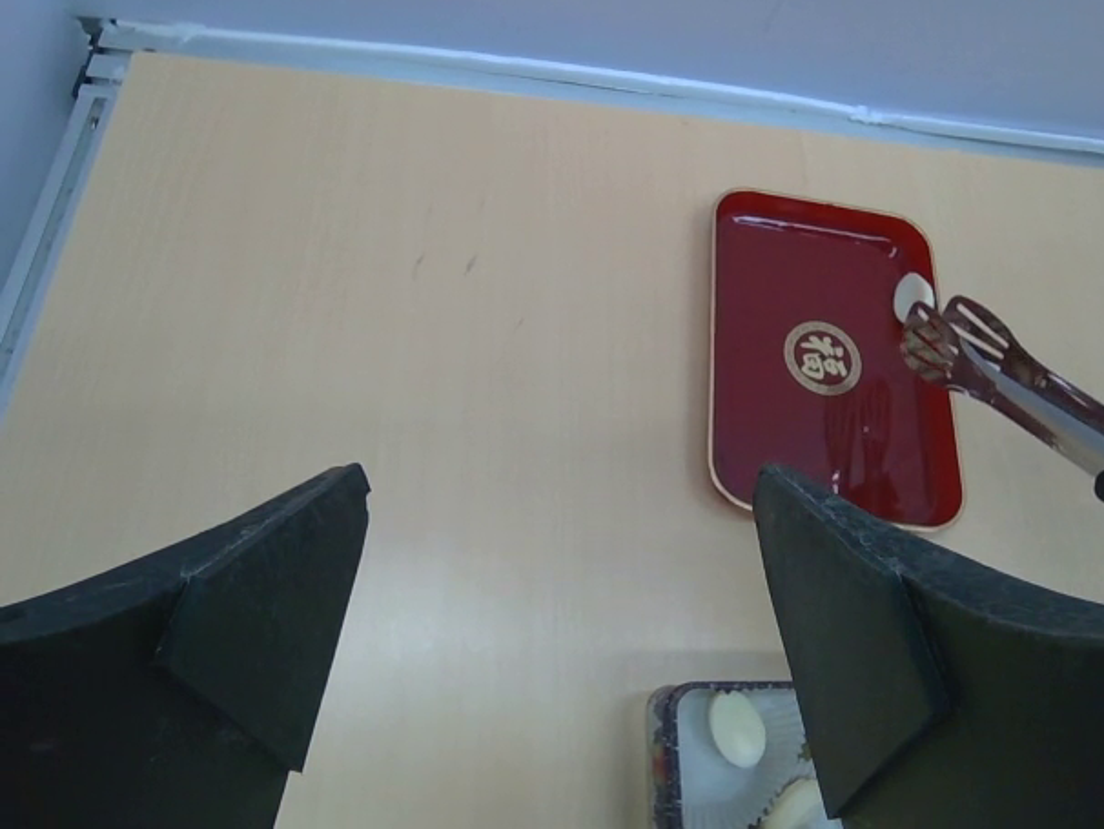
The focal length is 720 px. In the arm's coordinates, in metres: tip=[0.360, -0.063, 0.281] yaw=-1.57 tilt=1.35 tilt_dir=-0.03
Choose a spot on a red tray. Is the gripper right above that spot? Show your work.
Red tray: pixel (815, 392)
Going straight down, the gripper lands at: (507, 647)
Offset right in the image ≈ 0.198 m
Offset up in the image ≈ 0.164 m
Image right, in the arm's axes = (cos(yaw), sin(yaw)) = (cos(-1.57), sin(-1.57)) = (0.001, -1.000)
Image up, in the arm's axes = (-sin(yaw), cos(yaw)) = (1.000, 0.001)
Move = offset right · image right + offset up · image up = 0.198 · (0.001, -1.000) + 0.164 · (1.000, 0.001) = (0.164, -0.198) m
Target = tip + move = (0.360, -0.063) + (0.164, -0.198) = (0.524, -0.261) m
Length of the move = √(0.164² + (-0.198)²) = 0.257 m
Lined up (within 0.02 m)? 0.257 ≥ 0.02, so no
